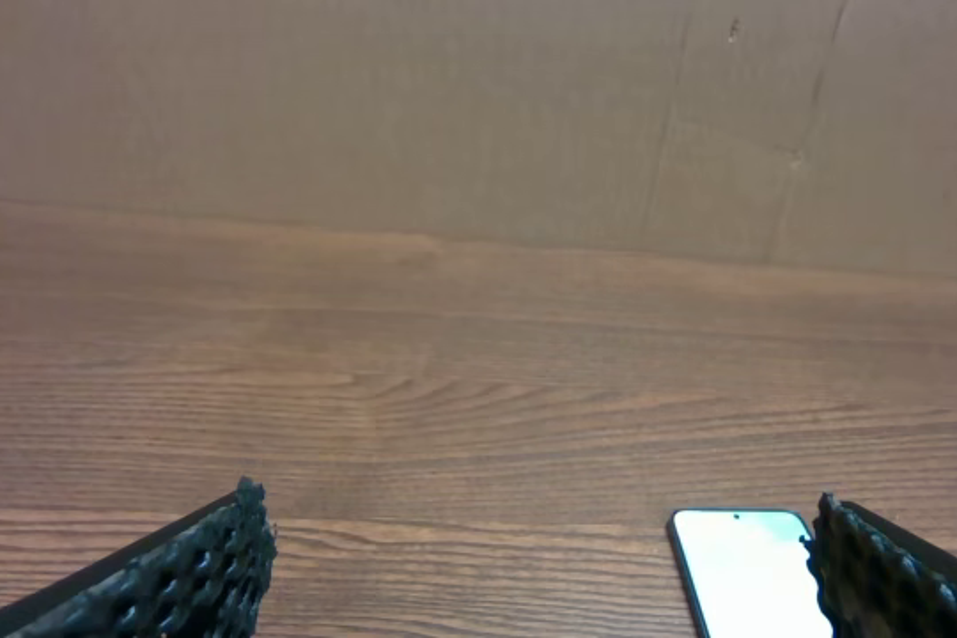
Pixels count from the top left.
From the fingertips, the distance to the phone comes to 243 mm.
